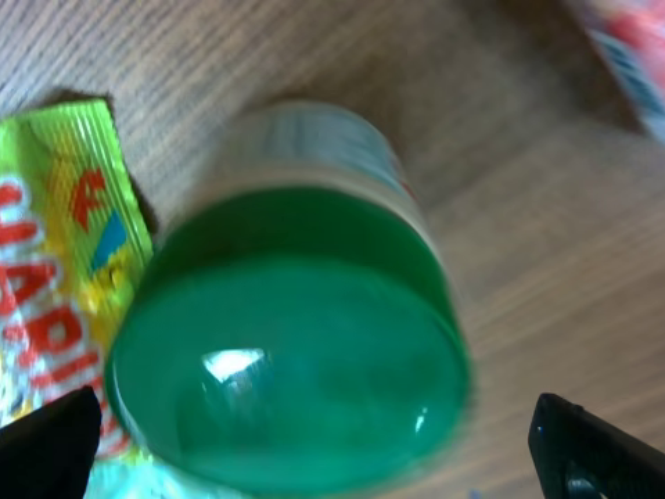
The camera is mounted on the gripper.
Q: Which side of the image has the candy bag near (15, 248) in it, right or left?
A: left
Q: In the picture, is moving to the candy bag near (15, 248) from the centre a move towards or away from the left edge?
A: towards
